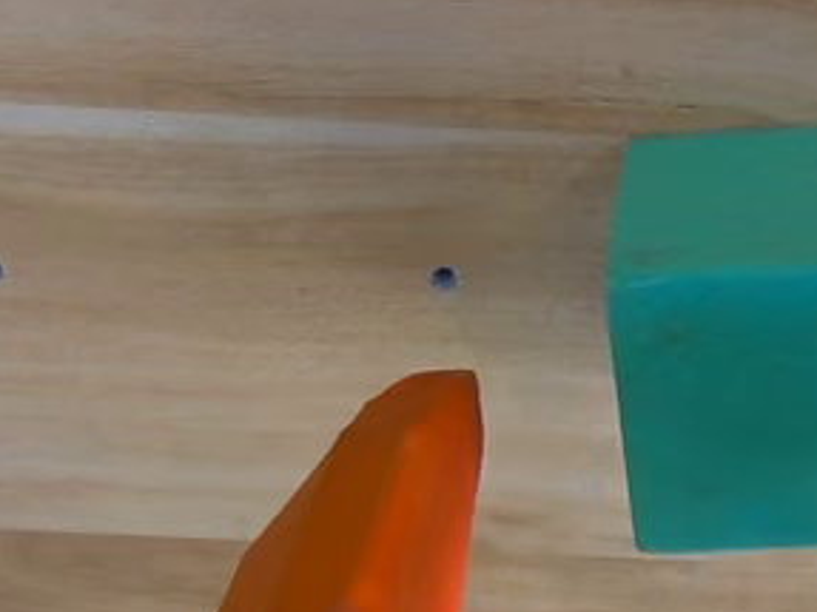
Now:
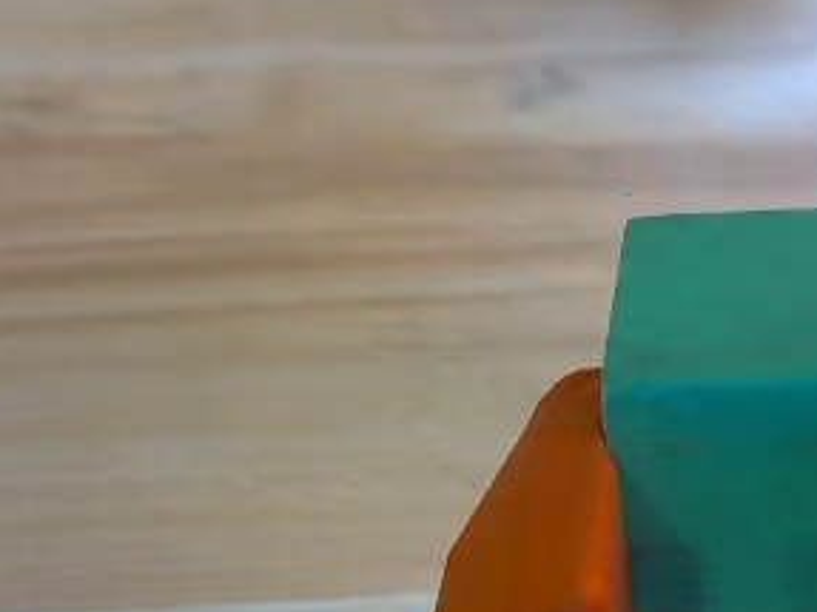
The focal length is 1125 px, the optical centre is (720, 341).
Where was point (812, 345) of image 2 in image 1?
moved
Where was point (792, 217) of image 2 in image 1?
moved
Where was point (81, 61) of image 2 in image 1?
[576, 482]
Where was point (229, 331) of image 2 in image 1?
out of view
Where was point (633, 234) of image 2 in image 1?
moved
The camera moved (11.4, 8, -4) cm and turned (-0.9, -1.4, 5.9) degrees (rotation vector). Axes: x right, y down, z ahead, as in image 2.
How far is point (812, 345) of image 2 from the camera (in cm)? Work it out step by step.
Match in image 1: it moved, so can't triangulate
Estimated depth ~ 11.8 cm
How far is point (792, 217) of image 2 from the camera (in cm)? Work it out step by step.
Match in image 1: it moved, so can't triangulate
Estimated depth ~ 14.0 cm
